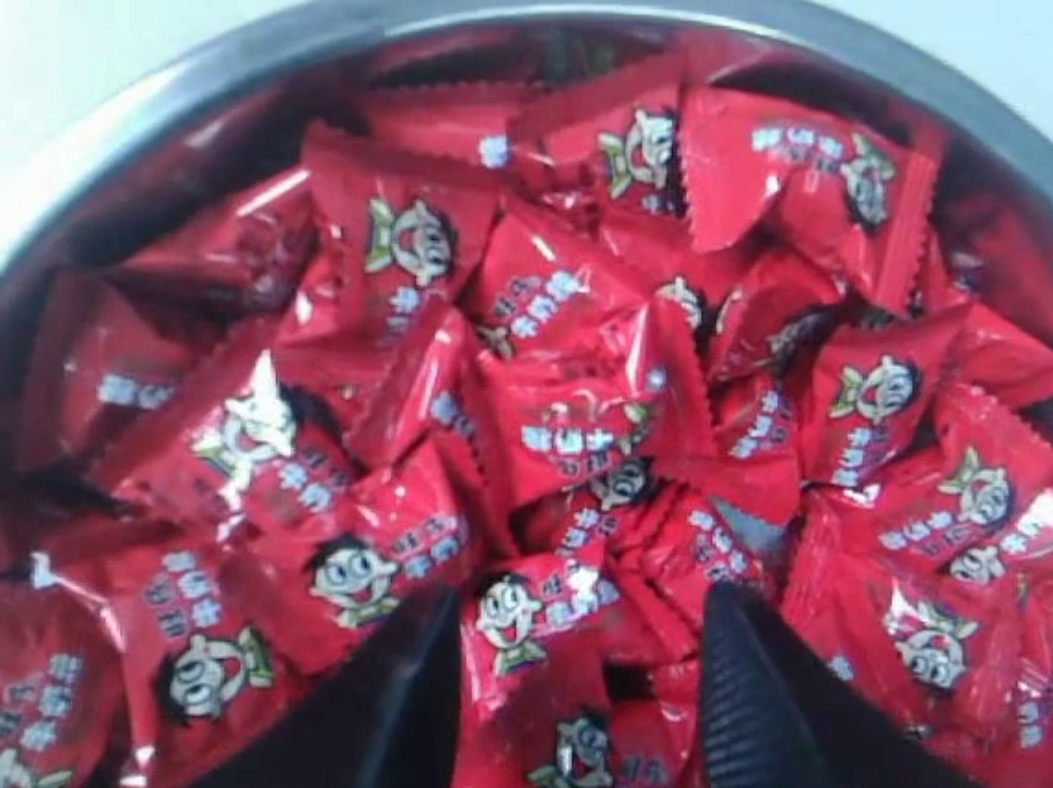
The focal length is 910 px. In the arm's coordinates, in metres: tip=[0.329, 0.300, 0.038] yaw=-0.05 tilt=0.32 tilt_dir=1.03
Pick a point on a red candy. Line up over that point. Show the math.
Red candy: at (874, 378)
Spot straight below the gripper: (554, 584)
Offset right in the image ≈ 0.054 m
Offset up in the image ≈ 0.035 m
Image right, in the arm's axes = (cos(yaw), sin(yaw)) = (cos(-0.05), sin(-0.05)) = (0.999, -0.050)
Image up, in the arm's axes = (-sin(yaw), cos(yaw)) = (0.050, 0.999)
Move = offset right × image right + offset up × image up = 0.054 × (0.999, -0.050) + 0.035 × (0.050, 0.999) = (0.056, 0.032) m
Goal = tip + move = (0.329, 0.300) + (0.056, 0.032) = (0.385, 0.332) m
Distance to move = √(0.056² + 0.032²) = 0.064 m
Lined up before the move (within 0.02 m)? 0.064 ≥ 0.02, so no
